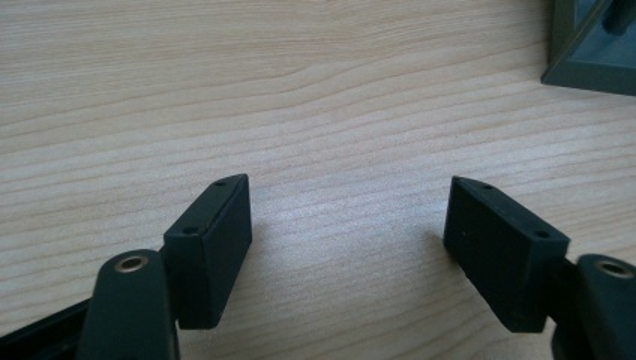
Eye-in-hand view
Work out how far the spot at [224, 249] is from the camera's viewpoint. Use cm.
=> ~7.6 cm
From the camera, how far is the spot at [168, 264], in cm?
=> ~6.8 cm
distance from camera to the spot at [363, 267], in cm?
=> ~10.4 cm
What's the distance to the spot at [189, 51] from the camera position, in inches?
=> ~6.0 in
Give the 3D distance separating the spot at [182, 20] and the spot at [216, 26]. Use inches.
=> ~0.7 in
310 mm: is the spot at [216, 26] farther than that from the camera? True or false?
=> False
